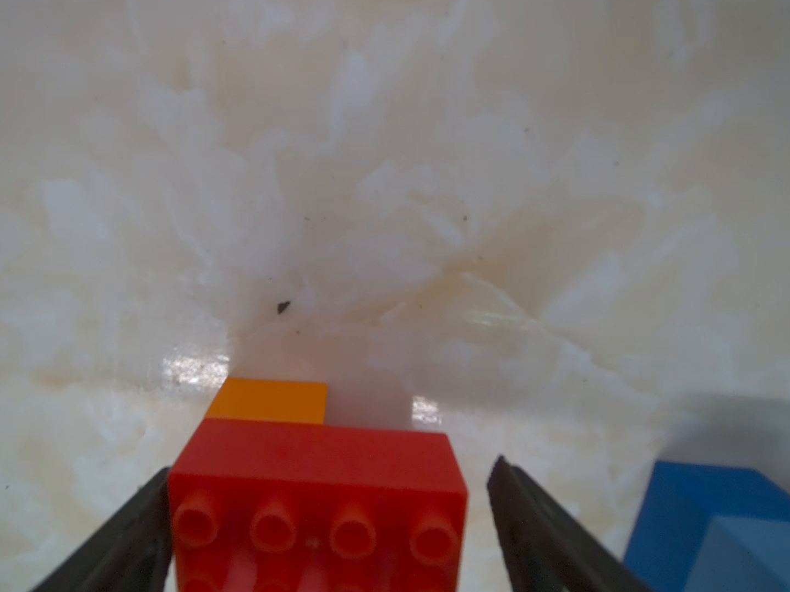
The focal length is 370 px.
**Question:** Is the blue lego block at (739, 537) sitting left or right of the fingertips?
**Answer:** Right.

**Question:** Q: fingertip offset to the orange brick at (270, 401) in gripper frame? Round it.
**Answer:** Left 2 cm; up 1 cm; forward 2 cm.

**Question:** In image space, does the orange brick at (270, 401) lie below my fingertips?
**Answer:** No.

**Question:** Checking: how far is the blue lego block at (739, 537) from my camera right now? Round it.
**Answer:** About 9 cm.

